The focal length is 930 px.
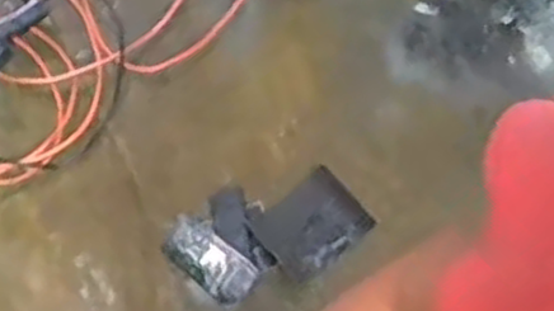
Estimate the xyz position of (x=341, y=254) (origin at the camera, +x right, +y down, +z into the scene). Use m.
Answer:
(0.104, 0.165, 1.609)

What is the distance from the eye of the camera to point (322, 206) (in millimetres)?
1613

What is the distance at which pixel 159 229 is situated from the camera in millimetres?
1586

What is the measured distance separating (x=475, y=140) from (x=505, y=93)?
11.5 centimetres

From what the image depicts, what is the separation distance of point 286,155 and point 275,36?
0.248 metres

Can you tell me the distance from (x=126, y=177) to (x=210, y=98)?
0.726ft

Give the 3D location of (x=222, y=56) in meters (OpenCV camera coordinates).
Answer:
(-0.098, -0.182, 1.701)

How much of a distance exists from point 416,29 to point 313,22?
0.657 ft

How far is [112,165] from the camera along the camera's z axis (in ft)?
5.254

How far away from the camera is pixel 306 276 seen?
1584 millimetres

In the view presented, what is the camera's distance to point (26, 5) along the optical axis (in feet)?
5.520

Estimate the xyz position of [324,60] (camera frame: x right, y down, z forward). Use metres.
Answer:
(0.086, -0.175, 1.724)

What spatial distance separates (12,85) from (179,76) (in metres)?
0.311

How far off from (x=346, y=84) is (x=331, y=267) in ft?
1.056

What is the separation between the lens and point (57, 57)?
1691 mm

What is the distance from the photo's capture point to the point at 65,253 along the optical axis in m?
1.569

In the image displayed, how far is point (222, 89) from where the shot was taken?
169.7 centimetres

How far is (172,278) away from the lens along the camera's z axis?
1.573 metres
